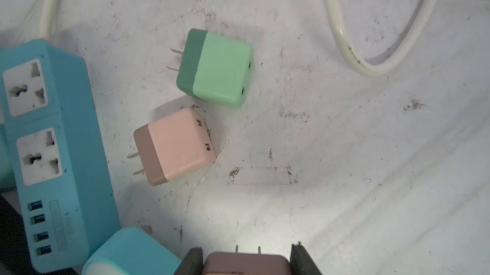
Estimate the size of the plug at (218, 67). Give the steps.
Actual size ≈ 4.7 cm
Edges: (181, 59), (249, 75)
Size in pixels = sqrt((249 - 181)^2 + (75 - 59)^2) = 70 px
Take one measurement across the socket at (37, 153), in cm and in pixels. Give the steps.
Actual size ≈ 3.4 cm
Edges: (33, 133), (44, 180)
Size in pixels = sqrt((44 - 33)^2 + (180 - 133)^2) = 48 px
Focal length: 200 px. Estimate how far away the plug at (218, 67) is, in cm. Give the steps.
Depth = focal length * actual size / size in pixels = 200 * 4.7 / 70 = 13.4 cm
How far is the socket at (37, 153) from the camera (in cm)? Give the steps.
Depth = focal length * actual size / size in pixels = 200 * 3.4 / 48 = 14.2 cm
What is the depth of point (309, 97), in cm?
15.0
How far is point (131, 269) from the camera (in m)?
0.118
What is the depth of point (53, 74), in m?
0.144
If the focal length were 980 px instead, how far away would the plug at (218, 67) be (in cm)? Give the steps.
Depth = focal length * actual size / size in pixels = 980 * 4.7 / 70 = 65.8 cm
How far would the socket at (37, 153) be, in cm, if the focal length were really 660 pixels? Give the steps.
Depth = focal length * actual size / size in pixels = 660 * 3.4 / 48 = 46.8 cm
